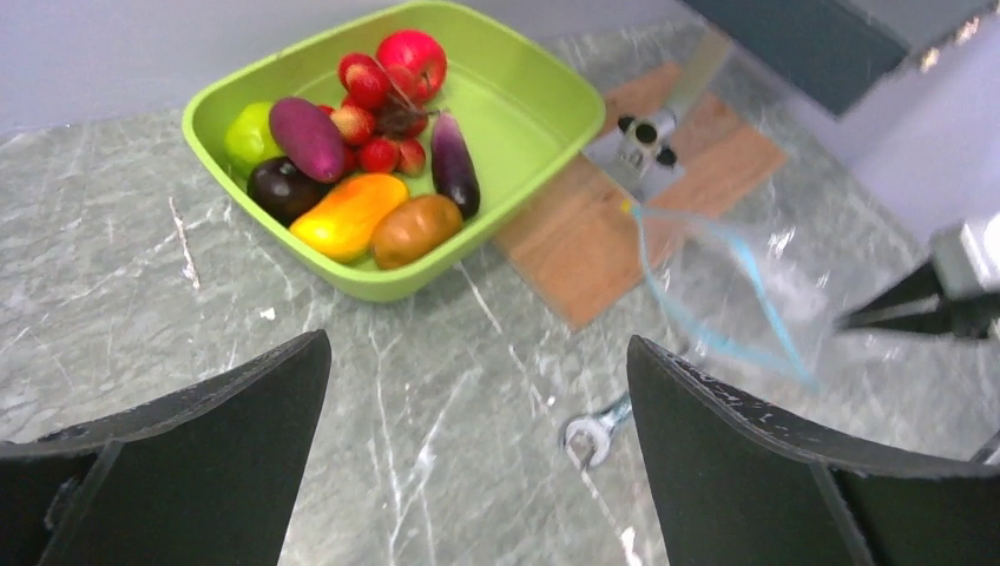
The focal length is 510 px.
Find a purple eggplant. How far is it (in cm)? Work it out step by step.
Pixel: (453, 170)
Edges: (432, 171), (471, 161)
Span in pixels = sqrt((471 - 432)^2 + (171 - 161)^2) = 40 px
Real span ≈ 3.9 cm
Distance from the camera = focal length * real span / span in pixels = 510 * 3.9 / 40 = 49.7 cm
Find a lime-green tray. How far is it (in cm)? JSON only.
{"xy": [526, 106], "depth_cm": 60.2}
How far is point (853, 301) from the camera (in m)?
0.599
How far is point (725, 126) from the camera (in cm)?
69.4
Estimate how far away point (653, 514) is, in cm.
42.5
